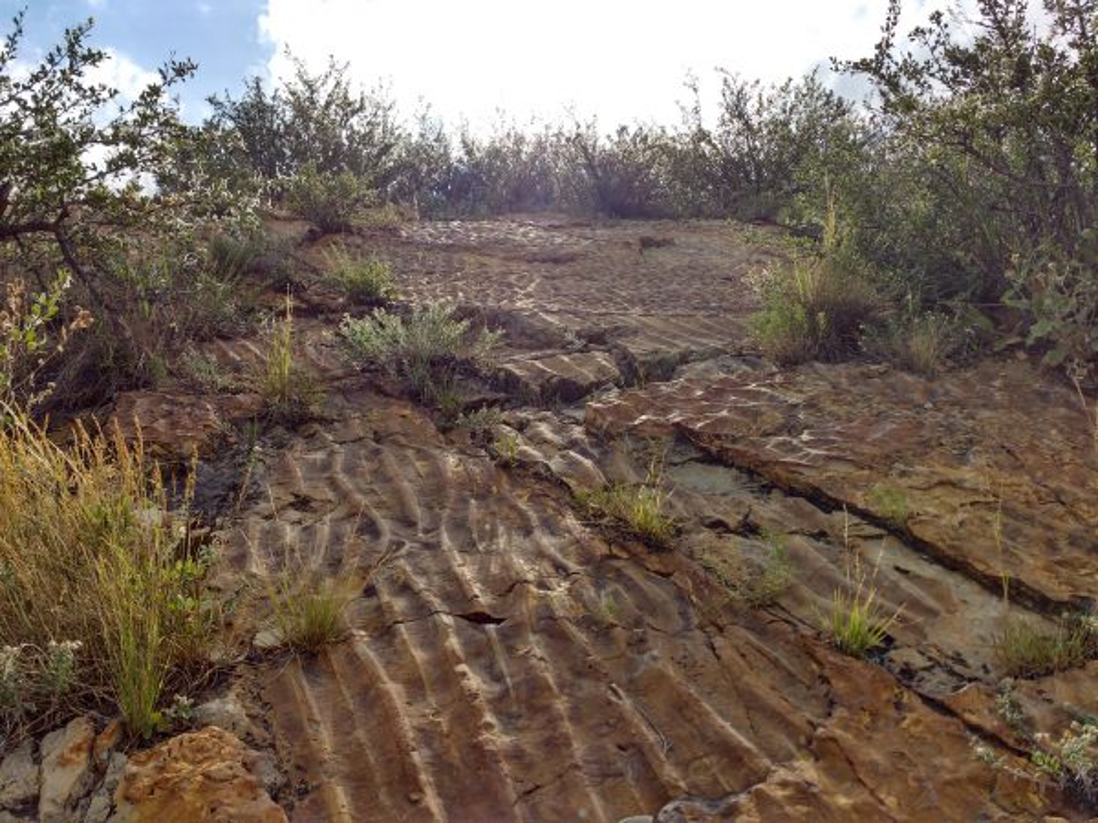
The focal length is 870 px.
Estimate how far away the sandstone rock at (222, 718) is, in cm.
223.2
